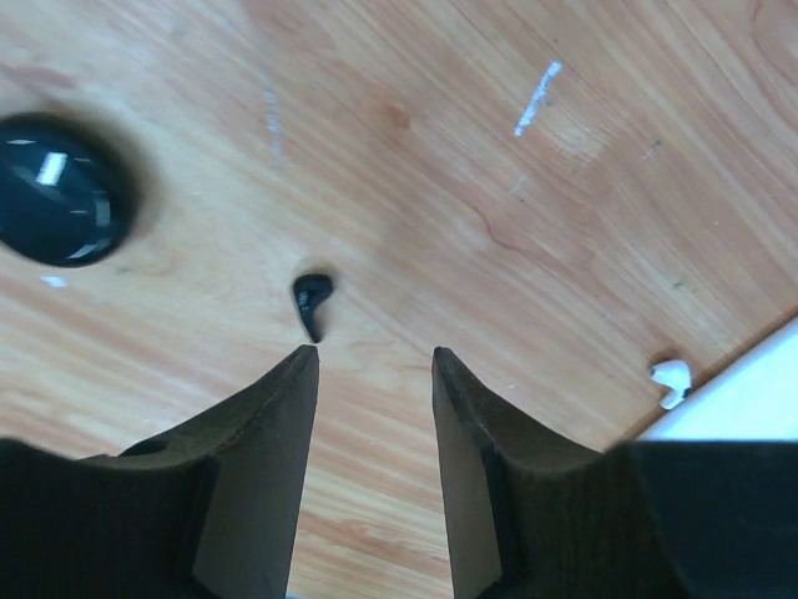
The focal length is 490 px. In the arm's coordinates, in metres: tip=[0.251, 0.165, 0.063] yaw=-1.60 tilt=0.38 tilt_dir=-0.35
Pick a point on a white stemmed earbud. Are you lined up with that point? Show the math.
White stemmed earbud: at (671, 373)
Where the gripper would land: (362, 283)
Gap right in the picture ≈ 0.143 m
Gap up in the picture ≈ -0.051 m
Picture right, in the arm's axes = (cos(yaw), sin(yaw)) = (cos(-1.60), sin(-1.60)) = (-0.029, -1.000)
Picture up, in the arm's axes = (-sin(yaw), cos(yaw)) = (1.000, -0.029)
Move = gap right × picture right + gap up × picture up = 0.143 × (-0.029, -1.000) + (-0.051) × (1.000, -0.029) = (-0.055, -0.142) m
Target = tip + move = (0.251, 0.165) + (-0.055, -0.142) = (0.196, 0.023) m
Length of the move = √((-0.055)² + (-0.142)²) = 0.152 m
Lined up (within 0.02 m)? 0.152 ≥ 0.02, so no
